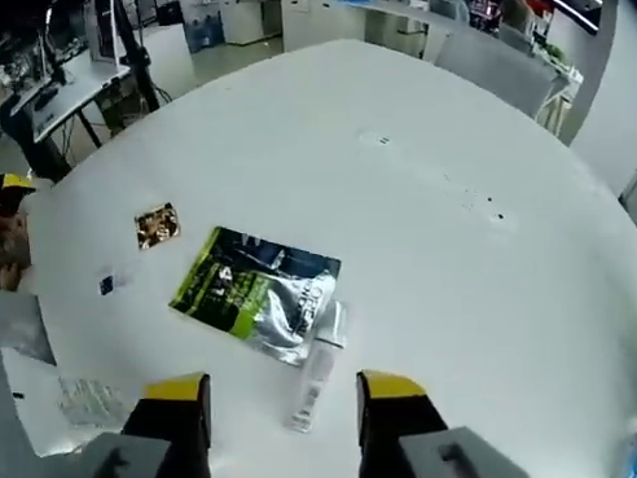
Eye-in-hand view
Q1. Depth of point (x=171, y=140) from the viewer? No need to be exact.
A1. 43 centimetres

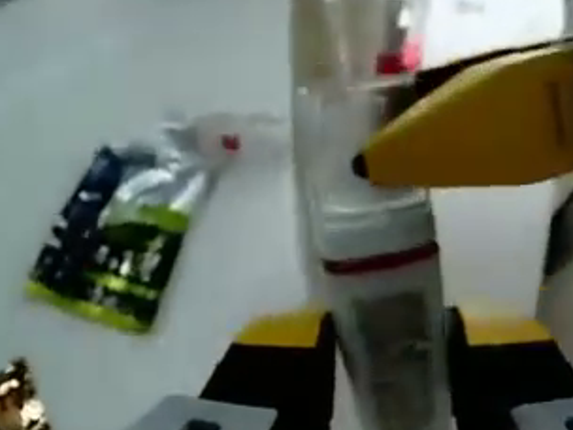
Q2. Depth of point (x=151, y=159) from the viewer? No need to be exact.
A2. 32 centimetres

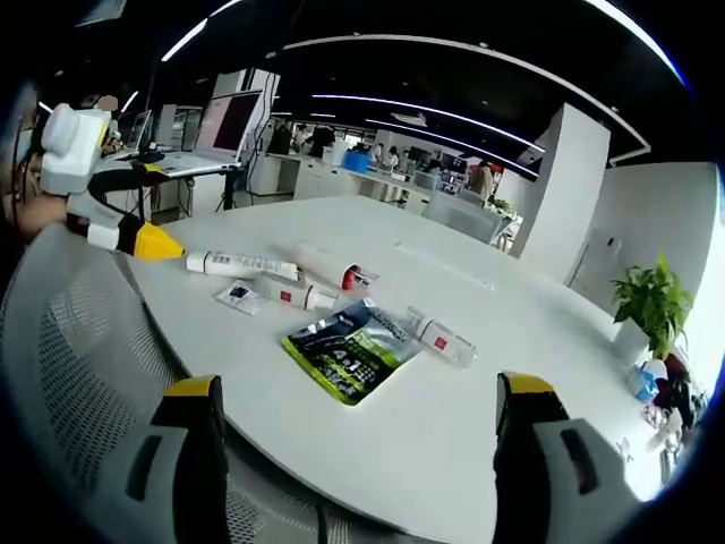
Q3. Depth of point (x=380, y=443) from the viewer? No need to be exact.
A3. 17 centimetres

